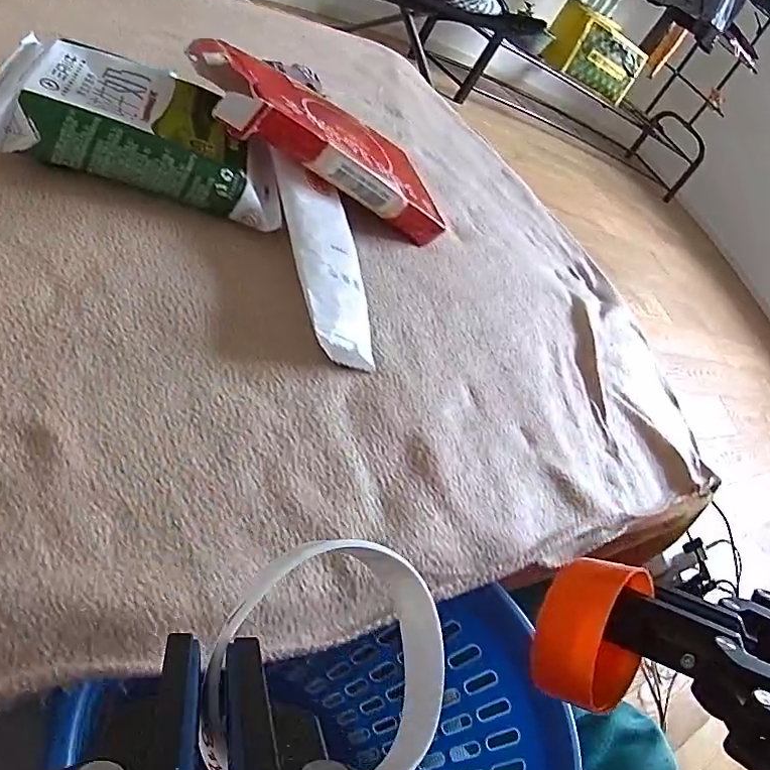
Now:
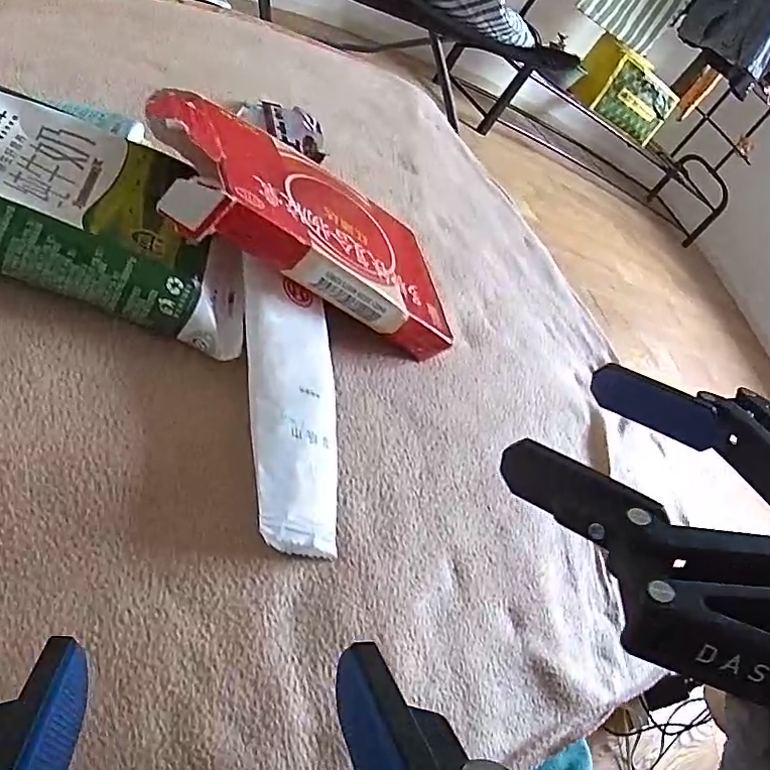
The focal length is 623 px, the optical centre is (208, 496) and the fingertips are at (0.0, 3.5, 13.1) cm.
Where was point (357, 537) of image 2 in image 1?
[388, 359]
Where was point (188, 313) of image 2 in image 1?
[238, 196]
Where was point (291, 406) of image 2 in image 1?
[327, 256]
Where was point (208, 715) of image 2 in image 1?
[292, 473]
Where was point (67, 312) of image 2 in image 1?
[139, 200]
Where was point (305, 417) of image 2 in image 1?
[338, 265]
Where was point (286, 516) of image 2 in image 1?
[334, 327]
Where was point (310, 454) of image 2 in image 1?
[346, 290]
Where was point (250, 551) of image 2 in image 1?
[308, 361]
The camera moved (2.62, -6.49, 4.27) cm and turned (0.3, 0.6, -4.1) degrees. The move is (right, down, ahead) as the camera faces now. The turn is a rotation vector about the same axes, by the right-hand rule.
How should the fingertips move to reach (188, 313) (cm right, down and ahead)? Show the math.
In image 1: (238, 196)
Lens distortion: too large to triangulate
Depth by eye ~ 20.1 cm
Right of the camera ~ -0.6 cm
Down from the camera ~ -6.1 cm
Offset = (right, down, depth) - fingertips = (-0.6, -6.1, 20.1) - (0.0, 3.5, 13.1) = (-0.6, -9.6, 7.0) cm
If I closed now, would that point be between the fingertips? no
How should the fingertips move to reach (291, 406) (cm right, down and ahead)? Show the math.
In image 1: (327, 256)
Lens distortion: too large to triangulate
Depth by eye ~ 19.9 cm
Right of the camera = (x - centre x) * depth / focal length = (291 - 208) * 19.9 / 623 = 2.7 cm
Down from the camera = (y - centre y) * depth / focal length = (406 - 496) * 19.9 / 623 = -2.9 cm
Offset = (right, down, depth) - fingertips = (2.7, -2.9, 19.9) - (0.0, 3.5, 13.1) = (2.7, -6.4, 6.8) cm
If I closed now, would that point be between the fingertips? no
